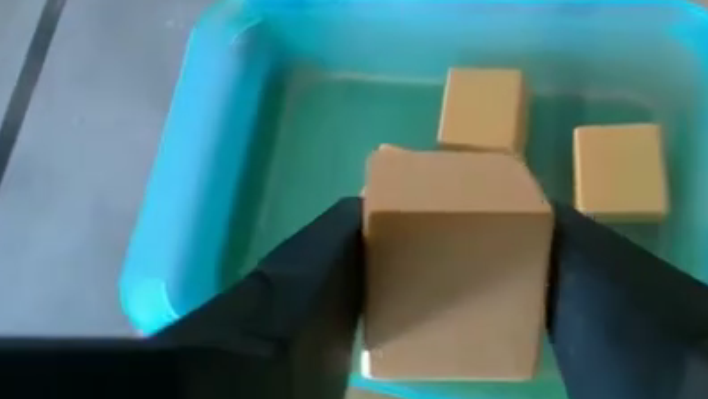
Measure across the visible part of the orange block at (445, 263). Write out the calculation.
True size ≈ 2.9 cm
Edge pixels: (365, 263), (549, 263)
Apparent size = 549 − 365 = 184 px
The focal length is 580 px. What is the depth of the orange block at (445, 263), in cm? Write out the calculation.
Distance = focal length × true size / apparent size = 580 × 2.9 / 184 = 9.1 cm
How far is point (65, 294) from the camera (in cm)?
129.6
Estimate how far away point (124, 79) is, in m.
1.451
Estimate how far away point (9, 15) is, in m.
1.659
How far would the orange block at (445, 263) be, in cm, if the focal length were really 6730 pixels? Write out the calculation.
Distance = focal length × true size / apparent size = 6730 × 2.9 / 184 = 106.1 cm
